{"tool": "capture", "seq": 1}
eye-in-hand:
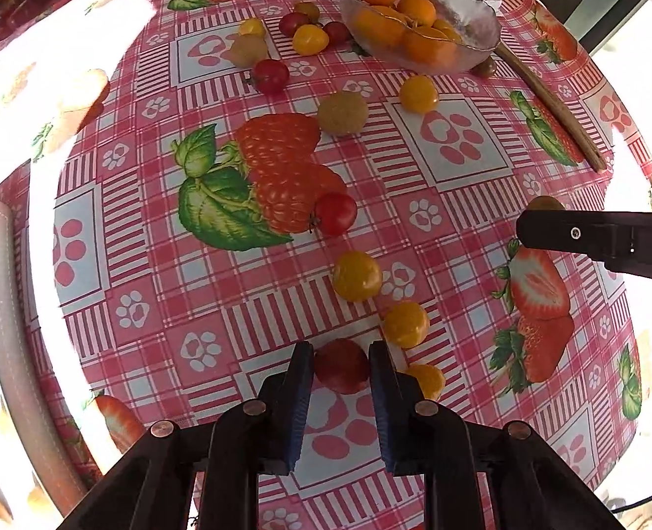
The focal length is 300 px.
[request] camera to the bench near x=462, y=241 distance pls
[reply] 6.1 in
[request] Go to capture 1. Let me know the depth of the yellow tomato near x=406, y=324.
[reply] 5.1 in
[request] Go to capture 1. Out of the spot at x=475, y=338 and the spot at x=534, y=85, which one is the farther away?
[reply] the spot at x=534, y=85
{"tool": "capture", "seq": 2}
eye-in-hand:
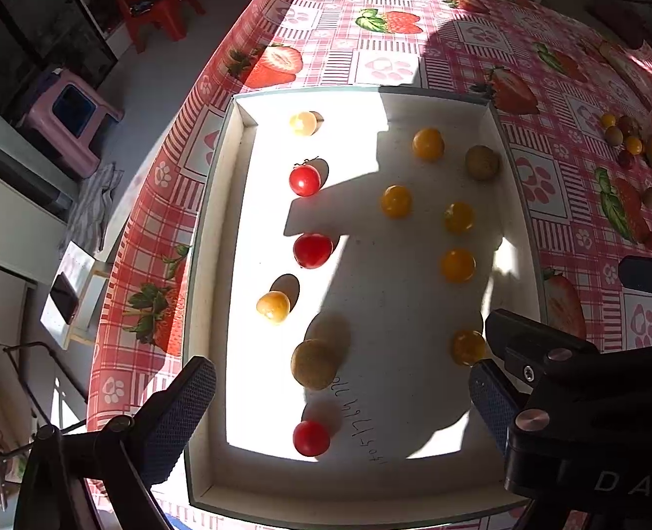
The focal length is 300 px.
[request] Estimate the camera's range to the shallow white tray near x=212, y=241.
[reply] 7.6 in
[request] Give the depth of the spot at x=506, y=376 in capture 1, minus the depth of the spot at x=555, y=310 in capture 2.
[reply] -1.4 in
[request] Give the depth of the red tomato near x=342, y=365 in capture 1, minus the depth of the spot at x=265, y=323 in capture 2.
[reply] -2.7 in
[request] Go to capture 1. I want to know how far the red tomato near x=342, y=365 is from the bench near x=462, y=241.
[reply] 3.7 in
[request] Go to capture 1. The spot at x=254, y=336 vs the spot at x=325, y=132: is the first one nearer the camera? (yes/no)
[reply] yes
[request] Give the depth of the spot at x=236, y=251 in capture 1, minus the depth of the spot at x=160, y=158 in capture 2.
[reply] -1.7 in
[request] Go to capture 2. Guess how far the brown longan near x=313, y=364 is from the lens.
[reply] 6.2 in
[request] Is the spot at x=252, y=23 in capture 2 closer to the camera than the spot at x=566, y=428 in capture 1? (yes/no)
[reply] no
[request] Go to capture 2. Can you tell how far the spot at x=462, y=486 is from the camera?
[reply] 5.7 in
